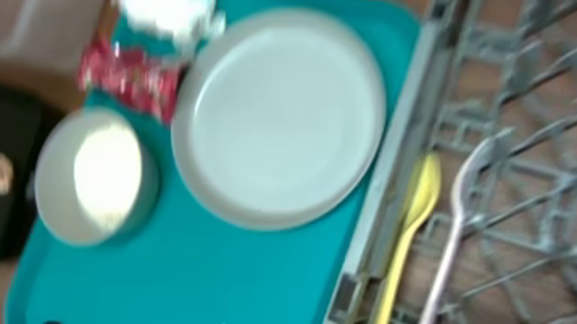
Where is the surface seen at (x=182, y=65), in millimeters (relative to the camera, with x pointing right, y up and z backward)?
(-94, 86, -459)

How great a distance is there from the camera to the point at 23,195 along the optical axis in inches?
20.04

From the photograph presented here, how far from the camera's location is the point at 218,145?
0.464m

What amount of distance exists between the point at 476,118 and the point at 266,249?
0.622 ft

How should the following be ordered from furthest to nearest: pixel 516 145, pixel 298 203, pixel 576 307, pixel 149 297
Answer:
pixel 149 297 → pixel 298 203 → pixel 516 145 → pixel 576 307

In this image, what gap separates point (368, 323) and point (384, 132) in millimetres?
145

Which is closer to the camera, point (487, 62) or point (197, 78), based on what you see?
point (487, 62)

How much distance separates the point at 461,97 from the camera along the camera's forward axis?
388mm

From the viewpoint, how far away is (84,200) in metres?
0.494

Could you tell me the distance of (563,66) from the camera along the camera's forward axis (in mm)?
376

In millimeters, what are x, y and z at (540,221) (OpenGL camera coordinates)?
(168, -40, -362)

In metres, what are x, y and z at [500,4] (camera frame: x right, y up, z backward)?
(0.155, 0.116, -0.395)

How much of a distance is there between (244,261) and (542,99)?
0.841ft

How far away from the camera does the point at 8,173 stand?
52.5cm

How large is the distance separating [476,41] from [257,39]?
0.605ft

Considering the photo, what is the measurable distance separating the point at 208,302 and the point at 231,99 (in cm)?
17.8

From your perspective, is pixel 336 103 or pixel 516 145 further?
pixel 336 103

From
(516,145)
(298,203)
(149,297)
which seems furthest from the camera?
(149,297)

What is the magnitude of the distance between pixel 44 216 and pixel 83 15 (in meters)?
0.210

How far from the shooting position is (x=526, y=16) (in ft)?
1.270

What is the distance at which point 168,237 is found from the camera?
0.465 metres

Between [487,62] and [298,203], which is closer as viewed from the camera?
[487,62]

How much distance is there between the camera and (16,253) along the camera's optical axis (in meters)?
0.517
